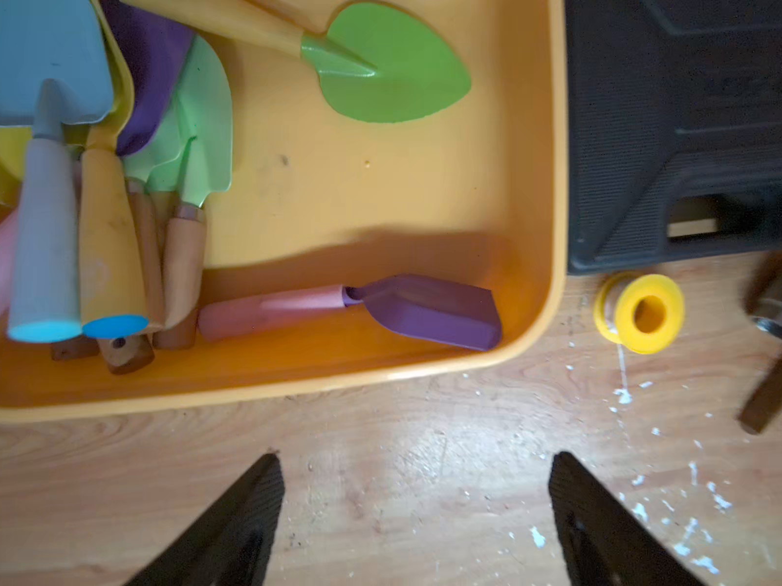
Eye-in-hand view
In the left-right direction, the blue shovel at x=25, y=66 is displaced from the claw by 21.0 centimeters to the left.
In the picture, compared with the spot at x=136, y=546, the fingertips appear higher.
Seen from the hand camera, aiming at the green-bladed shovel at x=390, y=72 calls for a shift up.
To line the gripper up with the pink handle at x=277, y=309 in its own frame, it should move 8.9 centimeters to the left and 2.2 centimeters down.
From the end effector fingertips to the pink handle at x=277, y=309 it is 15.2 centimeters.
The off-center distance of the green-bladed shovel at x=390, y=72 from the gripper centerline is 1.5 centimeters to the left.
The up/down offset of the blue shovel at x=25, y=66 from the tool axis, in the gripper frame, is 10.6 centimeters up.
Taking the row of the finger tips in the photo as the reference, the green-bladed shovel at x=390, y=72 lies above it.
